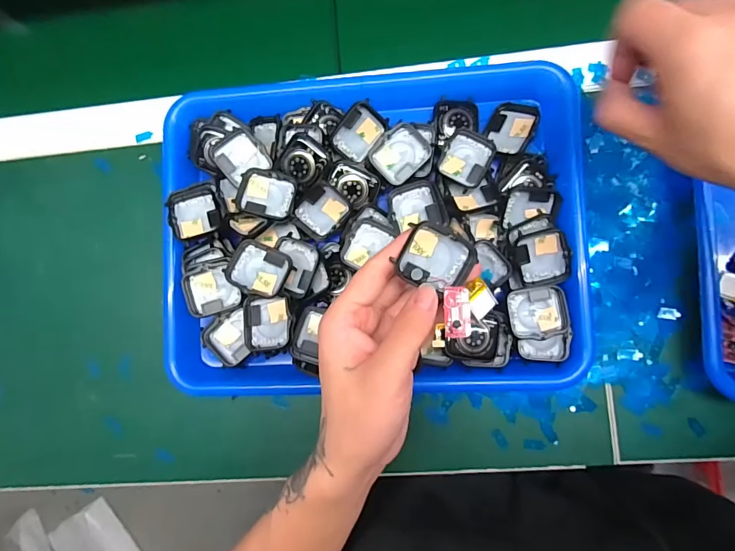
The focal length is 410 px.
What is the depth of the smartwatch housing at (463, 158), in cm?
32.0
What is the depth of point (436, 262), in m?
0.239
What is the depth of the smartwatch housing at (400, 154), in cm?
32.1
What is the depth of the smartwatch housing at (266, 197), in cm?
31.6
